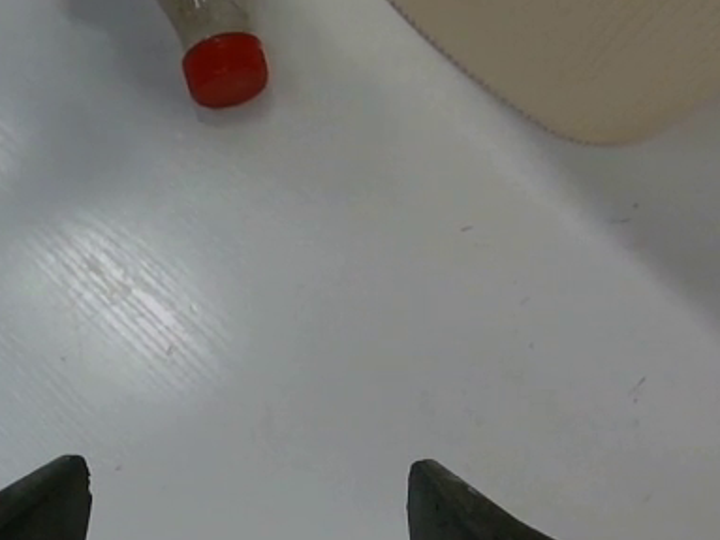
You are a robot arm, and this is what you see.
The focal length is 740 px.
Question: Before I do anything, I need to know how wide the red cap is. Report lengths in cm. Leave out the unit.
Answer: 4.0

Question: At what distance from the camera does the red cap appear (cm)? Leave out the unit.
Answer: 34.3

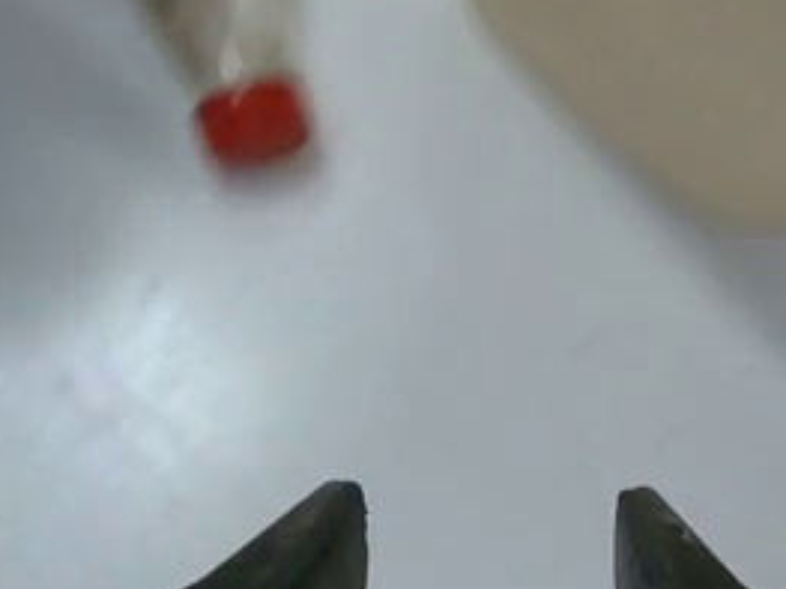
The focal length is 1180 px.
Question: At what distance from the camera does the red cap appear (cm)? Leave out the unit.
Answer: 40.2

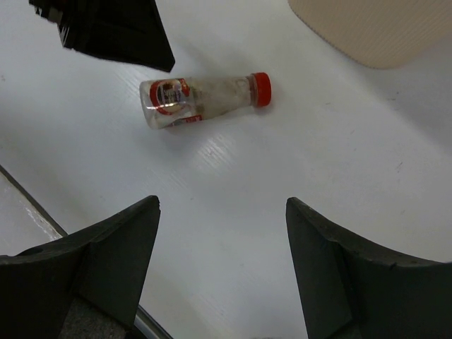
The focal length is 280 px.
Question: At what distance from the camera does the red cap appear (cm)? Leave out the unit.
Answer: 32.4

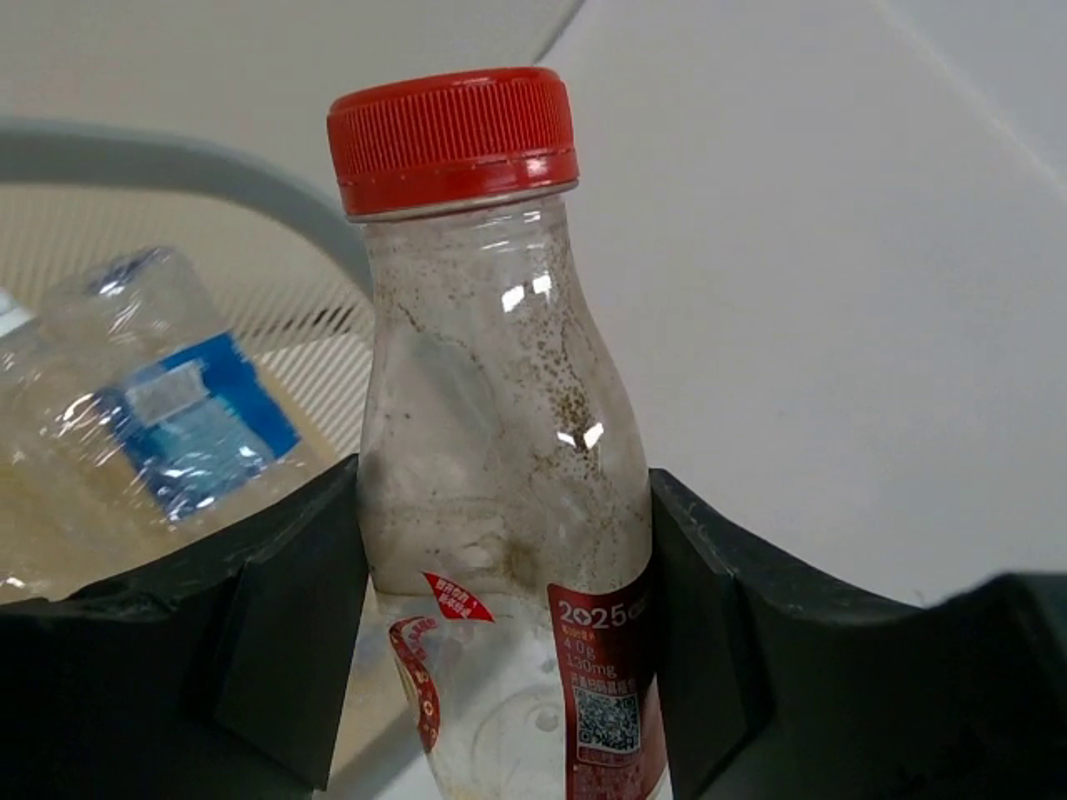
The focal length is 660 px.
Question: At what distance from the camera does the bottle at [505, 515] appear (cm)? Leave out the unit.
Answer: 10.8

